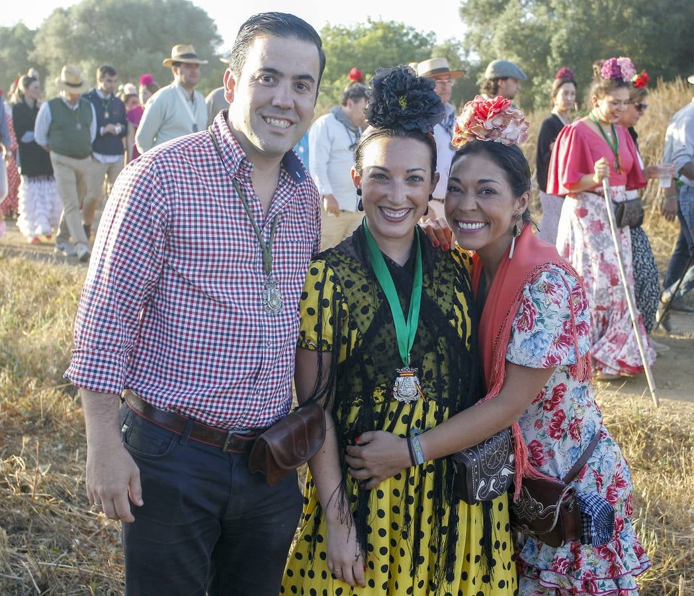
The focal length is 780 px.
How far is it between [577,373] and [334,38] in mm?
40970

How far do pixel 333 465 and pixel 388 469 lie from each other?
0.58ft

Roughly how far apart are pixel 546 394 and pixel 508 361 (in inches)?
9.6

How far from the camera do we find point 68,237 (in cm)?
1014

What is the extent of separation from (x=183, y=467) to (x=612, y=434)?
9.93 feet

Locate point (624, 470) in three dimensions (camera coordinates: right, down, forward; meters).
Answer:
(0.90, 0.56, 2.53)

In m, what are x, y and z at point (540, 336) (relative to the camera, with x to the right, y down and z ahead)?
(0.56, 0.11, 2.26)

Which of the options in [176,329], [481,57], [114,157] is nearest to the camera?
[176,329]

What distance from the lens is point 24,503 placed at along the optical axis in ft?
11.6

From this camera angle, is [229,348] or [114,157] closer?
[229,348]

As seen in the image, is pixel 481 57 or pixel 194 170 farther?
pixel 481 57

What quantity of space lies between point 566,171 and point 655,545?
9.79 feet

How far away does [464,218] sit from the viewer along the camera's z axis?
2.47 meters

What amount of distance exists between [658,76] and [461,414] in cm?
2084

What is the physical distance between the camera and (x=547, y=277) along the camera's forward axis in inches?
91.0

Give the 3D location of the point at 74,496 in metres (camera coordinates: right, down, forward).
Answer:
(-1.29, 0.94, 3.68)

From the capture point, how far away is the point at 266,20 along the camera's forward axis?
220cm

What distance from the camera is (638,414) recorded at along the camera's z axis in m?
4.58

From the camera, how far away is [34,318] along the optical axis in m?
6.20

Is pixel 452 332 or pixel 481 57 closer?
pixel 452 332

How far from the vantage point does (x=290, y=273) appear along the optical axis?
2.21 metres

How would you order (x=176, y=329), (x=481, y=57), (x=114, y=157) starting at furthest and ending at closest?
1. (x=481, y=57)
2. (x=114, y=157)
3. (x=176, y=329)

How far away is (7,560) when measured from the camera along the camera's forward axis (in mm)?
3164
